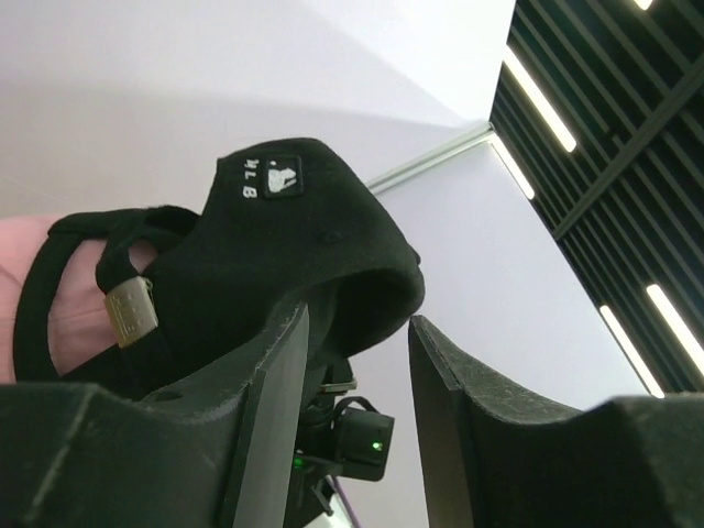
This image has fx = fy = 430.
Q: Out of pixel (626, 68) and the pink cap at (55, 319), which one is the farther away?
[A] the pink cap at (55, 319)
[B] pixel (626, 68)
A: B
Q: What depth does the camera see pixel (625, 407) at?
[A] 2.4 cm
[B] 3.5 cm
A: B
Q: For my depth test, please say which of pixel (631, 507) and pixel (51, 306) is the farther object.
[A] pixel (51, 306)
[B] pixel (631, 507)
A: A
Q: depth from camera for pixel (565, 342)
[A] 176.2 cm
[B] 79.9 cm
[C] 118.7 cm
[D] 261.7 cm
A: B
Q: From the camera's point of view, which is nearer: pixel (409, 59) or pixel (325, 486)?
[A] pixel (325, 486)
[B] pixel (409, 59)
A: A
Q: Please determine how far apart pixel (626, 68) and the pink cap at (55, 319) are.
[A] 85.4 cm
[B] 246.9 cm
[C] 419.7 cm
[D] 145.2 cm
A: B
Q: Estimate the distance that separates pixel (51, 306) and pixel (409, 59).
[A] 96.7 cm
[B] 58.5 cm
A: B
